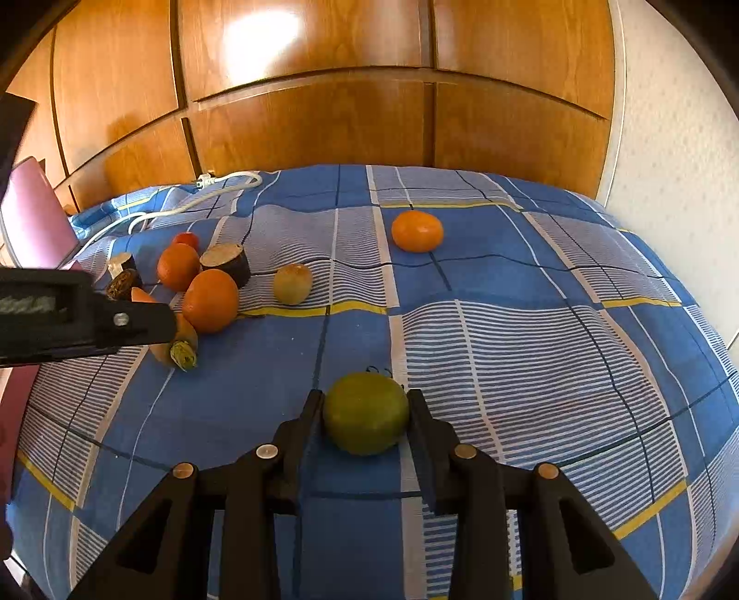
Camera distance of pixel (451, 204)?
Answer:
about 276 millimeters
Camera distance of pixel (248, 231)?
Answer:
about 255 millimeters
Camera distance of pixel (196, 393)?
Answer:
about 128 millimeters
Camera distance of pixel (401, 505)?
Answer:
about 86 millimeters
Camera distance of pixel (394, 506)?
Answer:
about 86 millimeters
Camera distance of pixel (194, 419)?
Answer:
about 117 millimeters
